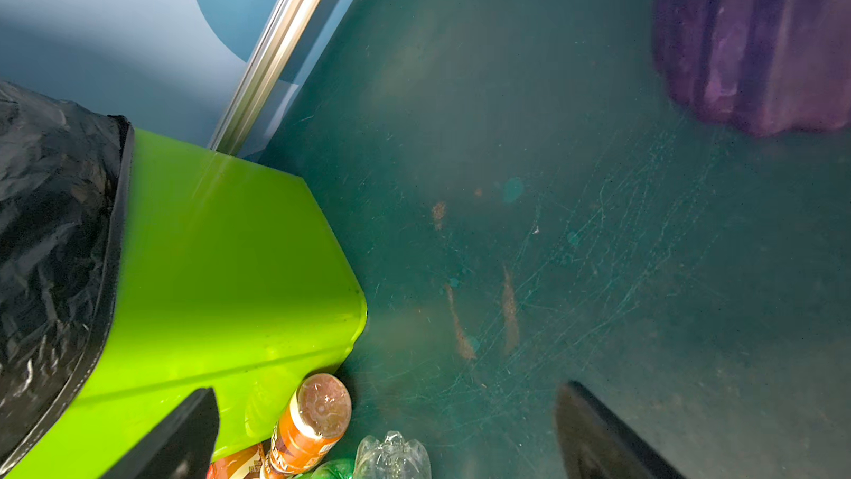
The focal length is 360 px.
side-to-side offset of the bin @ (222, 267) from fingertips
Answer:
11.7 cm to the left, more or less.
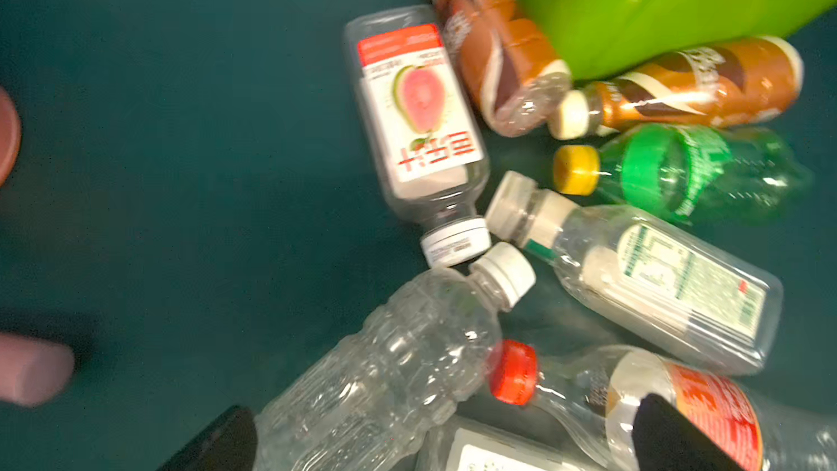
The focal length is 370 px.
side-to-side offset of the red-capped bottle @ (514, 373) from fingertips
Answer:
4.0 cm to the right, more or less.
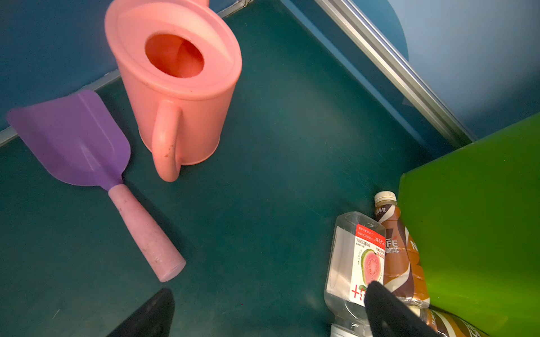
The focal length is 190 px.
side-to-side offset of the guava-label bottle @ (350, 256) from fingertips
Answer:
11.0 cm to the right, more or less.
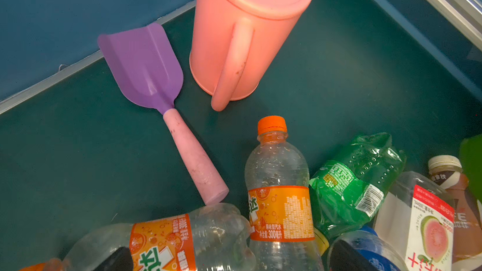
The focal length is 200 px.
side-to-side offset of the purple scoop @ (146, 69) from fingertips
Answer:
9.0 cm to the left, more or less.
